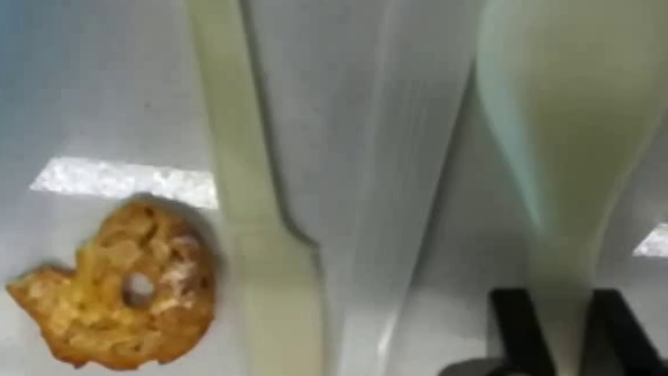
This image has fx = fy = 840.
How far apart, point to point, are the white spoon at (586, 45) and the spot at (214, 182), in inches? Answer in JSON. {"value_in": 3.0}
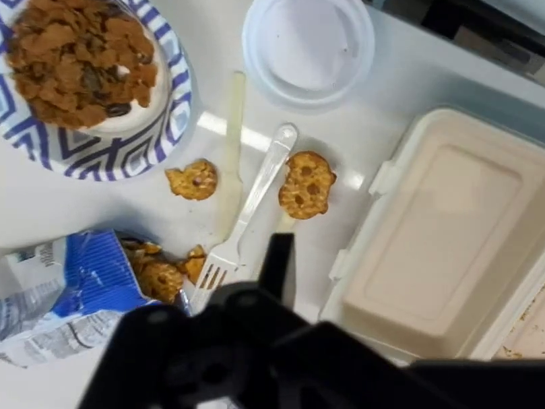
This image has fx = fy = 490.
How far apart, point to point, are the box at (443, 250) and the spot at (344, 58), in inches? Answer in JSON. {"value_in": 7.3}
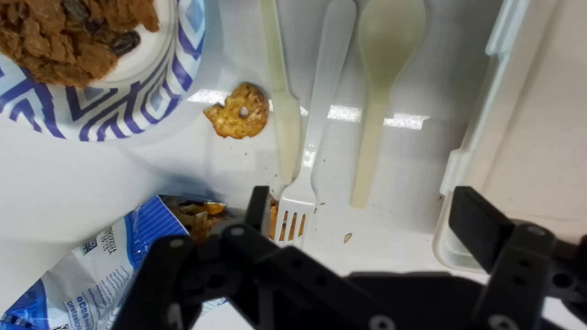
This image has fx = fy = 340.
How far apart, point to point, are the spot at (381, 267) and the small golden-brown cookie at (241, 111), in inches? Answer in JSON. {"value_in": 6.7}
